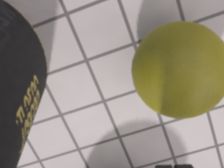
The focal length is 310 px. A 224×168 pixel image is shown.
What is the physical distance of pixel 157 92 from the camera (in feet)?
0.384

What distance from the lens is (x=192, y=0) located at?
0.453 feet

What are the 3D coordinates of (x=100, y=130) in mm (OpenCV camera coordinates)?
(-6, 25, 167)

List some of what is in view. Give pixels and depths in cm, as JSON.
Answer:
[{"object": "ball", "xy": [182, 69], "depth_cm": 11.1}]

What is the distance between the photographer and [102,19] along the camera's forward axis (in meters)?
0.141

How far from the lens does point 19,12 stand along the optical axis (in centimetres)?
13.3

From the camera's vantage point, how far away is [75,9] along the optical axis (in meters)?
0.138

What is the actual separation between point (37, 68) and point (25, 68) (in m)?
0.015

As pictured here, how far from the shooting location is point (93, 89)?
0.513 feet

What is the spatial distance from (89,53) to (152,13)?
34mm

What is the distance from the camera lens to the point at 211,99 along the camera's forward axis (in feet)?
0.383

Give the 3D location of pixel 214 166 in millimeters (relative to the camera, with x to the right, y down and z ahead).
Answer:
(58, 47, 180)

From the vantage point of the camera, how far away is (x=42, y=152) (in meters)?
0.173
